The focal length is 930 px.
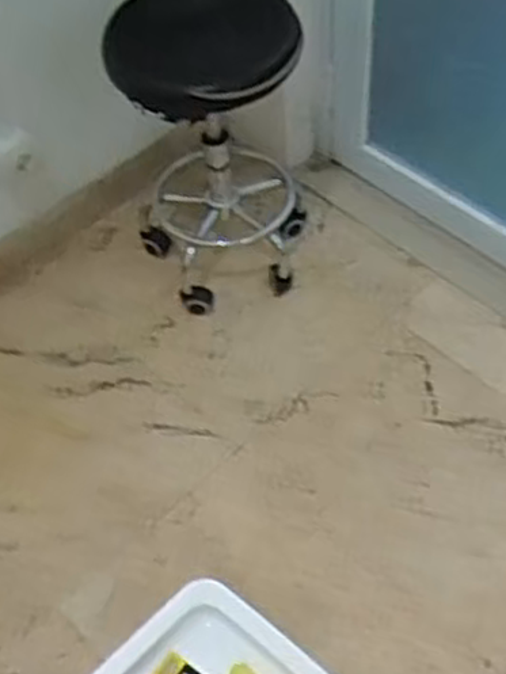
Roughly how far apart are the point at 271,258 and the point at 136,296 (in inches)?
10.16

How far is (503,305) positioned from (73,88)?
83.7 cm

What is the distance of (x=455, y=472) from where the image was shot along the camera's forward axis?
1.496 metres

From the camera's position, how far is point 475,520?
4.748 ft

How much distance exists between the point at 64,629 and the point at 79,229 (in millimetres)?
734

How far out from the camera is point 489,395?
5.133 ft

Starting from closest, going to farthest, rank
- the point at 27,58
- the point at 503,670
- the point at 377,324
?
1. the point at 503,670
2. the point at 27,58
3. the point at 377,324

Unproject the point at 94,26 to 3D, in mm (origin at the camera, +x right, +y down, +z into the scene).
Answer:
(-268, -526, 1580)

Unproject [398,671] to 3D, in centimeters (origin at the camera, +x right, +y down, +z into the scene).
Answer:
(20.7, 47.8, 132.0)

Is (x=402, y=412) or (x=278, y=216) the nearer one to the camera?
(x=402, y=412)

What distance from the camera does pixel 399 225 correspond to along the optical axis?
1.788 metres

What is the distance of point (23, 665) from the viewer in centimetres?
135.4

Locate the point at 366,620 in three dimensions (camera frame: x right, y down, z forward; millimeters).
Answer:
(168, 417, 1362)

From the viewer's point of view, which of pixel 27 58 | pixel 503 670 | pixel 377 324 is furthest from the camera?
pixel 377 324

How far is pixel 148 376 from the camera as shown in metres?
1.630

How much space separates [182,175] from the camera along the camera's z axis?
1.679m

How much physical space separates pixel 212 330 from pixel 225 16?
0.534 metres

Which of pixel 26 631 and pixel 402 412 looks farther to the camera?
pixel 402 412

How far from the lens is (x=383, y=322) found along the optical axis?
5.500ft

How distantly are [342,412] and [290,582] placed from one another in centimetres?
31.5

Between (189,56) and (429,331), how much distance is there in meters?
0.635

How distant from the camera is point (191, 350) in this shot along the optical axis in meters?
1.651

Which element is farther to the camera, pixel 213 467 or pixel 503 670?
pixel 213 467
